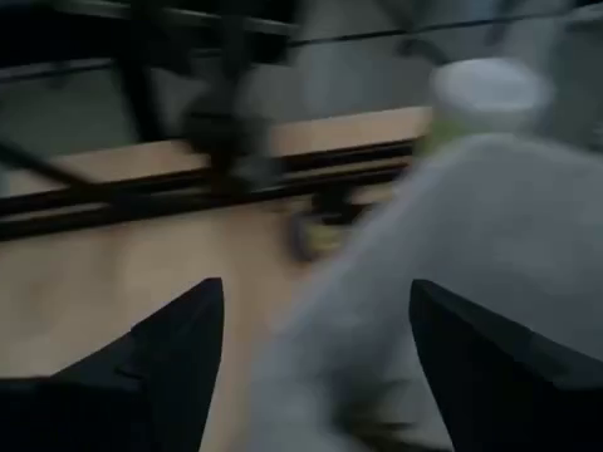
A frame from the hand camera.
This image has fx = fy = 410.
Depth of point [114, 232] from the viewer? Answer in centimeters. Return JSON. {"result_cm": 57.8}
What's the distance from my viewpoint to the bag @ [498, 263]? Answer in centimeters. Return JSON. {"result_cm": 25.9}
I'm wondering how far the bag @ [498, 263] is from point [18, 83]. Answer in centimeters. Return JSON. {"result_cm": 280.3}
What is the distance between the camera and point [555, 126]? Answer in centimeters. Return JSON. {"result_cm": 195.3}
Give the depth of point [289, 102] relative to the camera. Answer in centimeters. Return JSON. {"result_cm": 211.0}
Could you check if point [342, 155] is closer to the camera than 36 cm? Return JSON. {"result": false}
